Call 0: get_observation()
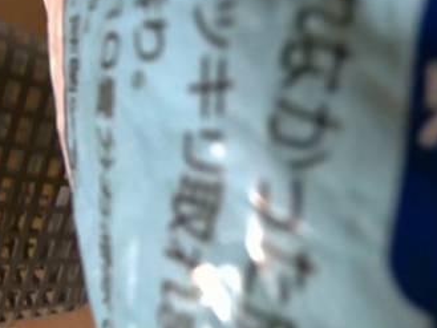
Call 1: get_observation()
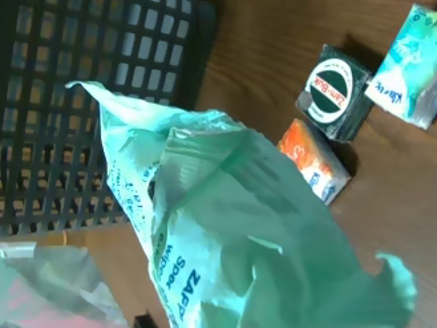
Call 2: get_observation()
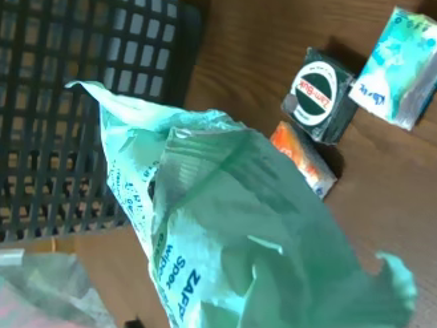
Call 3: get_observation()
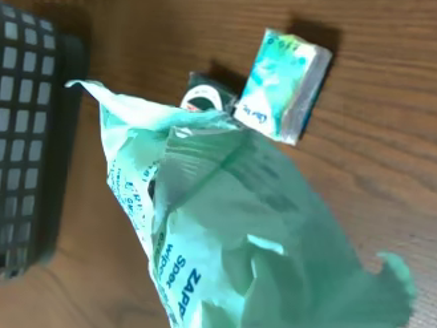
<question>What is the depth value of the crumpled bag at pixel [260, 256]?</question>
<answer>7.3cm</answer>
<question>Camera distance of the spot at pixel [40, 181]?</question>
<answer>55.9cm</answer>
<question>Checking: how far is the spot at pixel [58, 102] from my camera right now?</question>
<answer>54.9cm</answer>
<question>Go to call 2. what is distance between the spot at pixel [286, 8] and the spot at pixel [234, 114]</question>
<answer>13.1cm</answer>
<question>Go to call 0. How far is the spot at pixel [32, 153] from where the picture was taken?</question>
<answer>49.6cm</answer>
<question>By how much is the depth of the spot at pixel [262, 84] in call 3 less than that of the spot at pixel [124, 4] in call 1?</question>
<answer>17.7cm</answer>
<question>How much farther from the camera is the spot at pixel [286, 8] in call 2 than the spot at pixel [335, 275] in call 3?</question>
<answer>37.3cm</answer>
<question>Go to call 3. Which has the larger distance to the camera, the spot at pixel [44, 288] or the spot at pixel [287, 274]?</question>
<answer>the spot at pixel [44, 288]</answer>
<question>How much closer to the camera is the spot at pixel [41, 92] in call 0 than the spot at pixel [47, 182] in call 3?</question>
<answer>8.4cm</answer>
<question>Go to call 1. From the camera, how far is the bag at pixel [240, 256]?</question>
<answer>7.5cm</answer>
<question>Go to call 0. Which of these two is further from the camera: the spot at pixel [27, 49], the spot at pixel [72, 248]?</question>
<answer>the spot at pixel [72, 248]</answer>
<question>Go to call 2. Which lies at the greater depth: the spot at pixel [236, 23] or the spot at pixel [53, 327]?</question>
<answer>the spot at pixel [53, 327]</answer>
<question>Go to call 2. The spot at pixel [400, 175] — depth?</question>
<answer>32.6cm</answer>
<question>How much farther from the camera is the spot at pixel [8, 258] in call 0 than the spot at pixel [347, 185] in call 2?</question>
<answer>15.0cm</answer>
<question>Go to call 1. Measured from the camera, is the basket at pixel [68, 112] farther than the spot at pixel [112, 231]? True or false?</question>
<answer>false</answer>
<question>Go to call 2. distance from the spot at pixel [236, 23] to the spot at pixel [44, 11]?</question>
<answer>21.2cm</answer>
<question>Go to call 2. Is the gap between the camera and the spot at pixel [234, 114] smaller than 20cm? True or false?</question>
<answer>false</answer>
